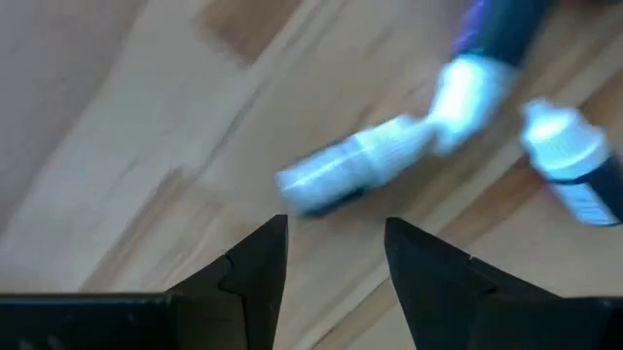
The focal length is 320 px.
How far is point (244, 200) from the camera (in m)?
0.11
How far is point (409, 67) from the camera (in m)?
0.10
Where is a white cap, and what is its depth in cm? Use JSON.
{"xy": [566, 144], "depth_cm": 9.4}
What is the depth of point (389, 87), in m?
0.10
